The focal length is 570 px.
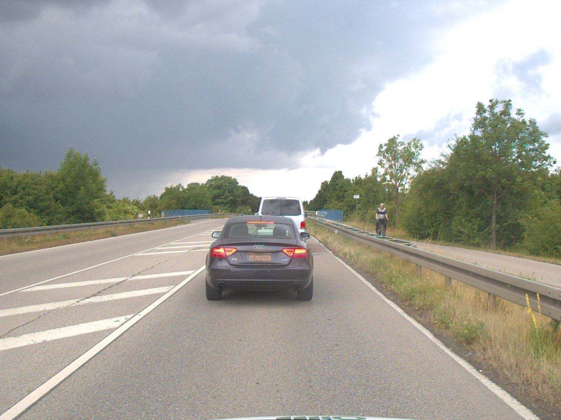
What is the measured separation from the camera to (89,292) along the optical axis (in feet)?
34.0

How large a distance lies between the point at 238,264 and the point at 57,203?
29.5 metres

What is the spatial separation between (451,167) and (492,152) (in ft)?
8.43

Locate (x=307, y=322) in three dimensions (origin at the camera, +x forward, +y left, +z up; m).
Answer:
(7.76, -0.37, -1.47)

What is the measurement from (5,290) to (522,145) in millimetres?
19121

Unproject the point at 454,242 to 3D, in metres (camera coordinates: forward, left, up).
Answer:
(26.81, -8.30, -1.46)

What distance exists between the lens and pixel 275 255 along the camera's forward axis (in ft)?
28.8

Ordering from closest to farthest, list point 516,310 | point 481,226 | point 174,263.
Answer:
point 516,310
point 174,263
point 481,226

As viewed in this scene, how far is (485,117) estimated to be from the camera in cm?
2283

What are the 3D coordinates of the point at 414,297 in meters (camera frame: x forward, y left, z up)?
(9.12, -2.17, -1.35)

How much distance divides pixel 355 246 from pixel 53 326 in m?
13.5

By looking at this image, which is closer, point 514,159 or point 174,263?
point 174,263

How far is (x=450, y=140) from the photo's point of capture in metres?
26.1

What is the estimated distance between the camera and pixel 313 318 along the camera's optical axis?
8.01 m

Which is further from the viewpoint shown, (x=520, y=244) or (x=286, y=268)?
(x=520, y=244)

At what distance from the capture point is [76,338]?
672 centimetres

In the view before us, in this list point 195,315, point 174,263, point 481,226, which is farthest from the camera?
point 481,226

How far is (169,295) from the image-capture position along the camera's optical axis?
10068 millimetres

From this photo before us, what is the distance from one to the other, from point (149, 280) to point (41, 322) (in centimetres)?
449

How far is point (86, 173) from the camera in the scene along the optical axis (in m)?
37.4

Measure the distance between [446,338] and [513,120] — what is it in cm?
1875

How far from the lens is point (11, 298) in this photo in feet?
31.9

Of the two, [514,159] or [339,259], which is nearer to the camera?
[339,259]
